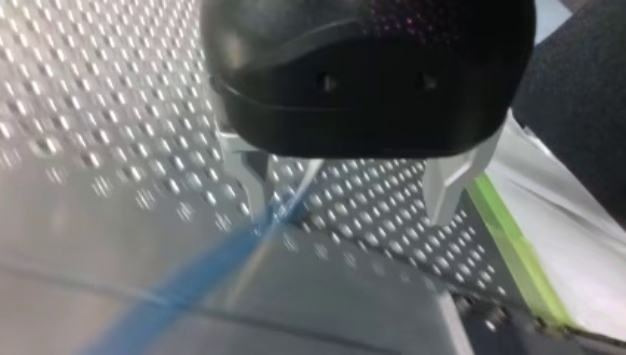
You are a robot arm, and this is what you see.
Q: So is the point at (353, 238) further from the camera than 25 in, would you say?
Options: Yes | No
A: No
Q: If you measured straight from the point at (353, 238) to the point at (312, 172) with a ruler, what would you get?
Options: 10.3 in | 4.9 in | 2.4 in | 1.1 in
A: 2.4 in
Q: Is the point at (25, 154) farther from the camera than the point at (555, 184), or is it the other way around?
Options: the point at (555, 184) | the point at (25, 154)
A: the point at (555, 184)
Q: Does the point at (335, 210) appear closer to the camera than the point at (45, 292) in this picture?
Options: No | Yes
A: No
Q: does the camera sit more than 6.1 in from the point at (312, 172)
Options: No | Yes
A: Yes
